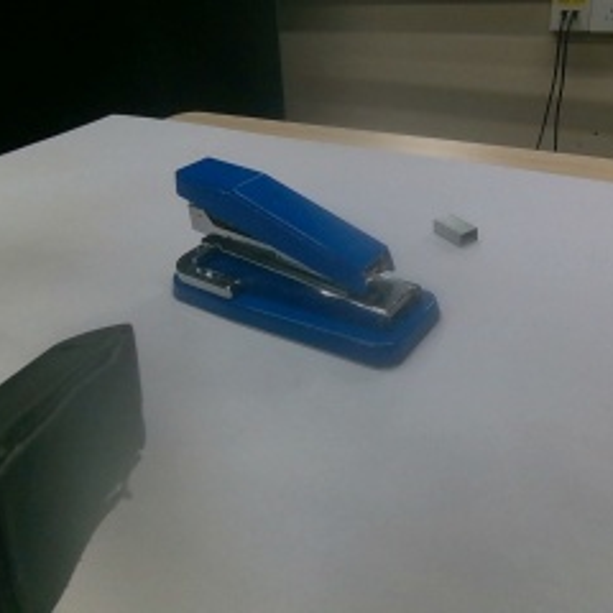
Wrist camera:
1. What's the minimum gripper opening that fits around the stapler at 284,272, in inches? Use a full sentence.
To grasp the stapler at 284,272, the gripper must open about 2 in.
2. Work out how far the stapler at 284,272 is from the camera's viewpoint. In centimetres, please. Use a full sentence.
From the lens, the stapler at 284,272 is about 25 cm away.
